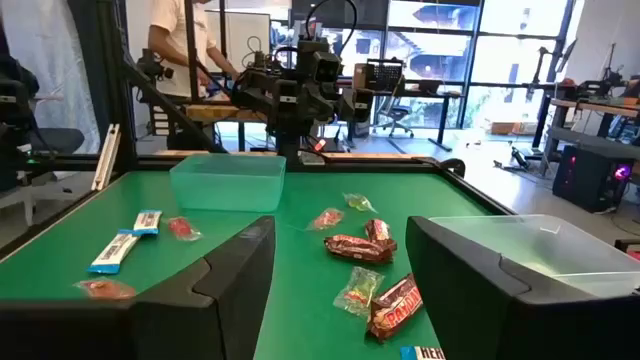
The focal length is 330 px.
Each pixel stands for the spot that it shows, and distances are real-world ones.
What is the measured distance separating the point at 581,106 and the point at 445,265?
12.358 ft

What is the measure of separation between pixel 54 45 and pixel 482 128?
467.6 centimetres

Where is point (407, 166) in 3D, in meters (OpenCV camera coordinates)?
(0.215, -0.030, 0.792)

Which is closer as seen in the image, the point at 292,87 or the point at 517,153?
the point at 292,87

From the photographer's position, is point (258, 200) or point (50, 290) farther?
point (258, 200)

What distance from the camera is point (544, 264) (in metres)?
0.417

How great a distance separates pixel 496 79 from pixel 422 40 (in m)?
1.079

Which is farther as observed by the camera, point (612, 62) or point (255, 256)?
point (612, 62)

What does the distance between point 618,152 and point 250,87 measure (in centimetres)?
301.7

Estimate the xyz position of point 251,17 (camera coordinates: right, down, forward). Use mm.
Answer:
(-537, -1290, 2598)

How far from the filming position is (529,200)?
273.6 cm

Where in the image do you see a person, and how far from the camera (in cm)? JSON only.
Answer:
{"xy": [185, 50], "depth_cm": 171.3}

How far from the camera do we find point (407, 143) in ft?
13.625

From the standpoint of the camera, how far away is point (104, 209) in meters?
0.533

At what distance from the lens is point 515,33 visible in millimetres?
3978

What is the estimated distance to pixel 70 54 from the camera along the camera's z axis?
2698mm

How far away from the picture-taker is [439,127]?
4.340 meters

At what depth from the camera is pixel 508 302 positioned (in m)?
0.061
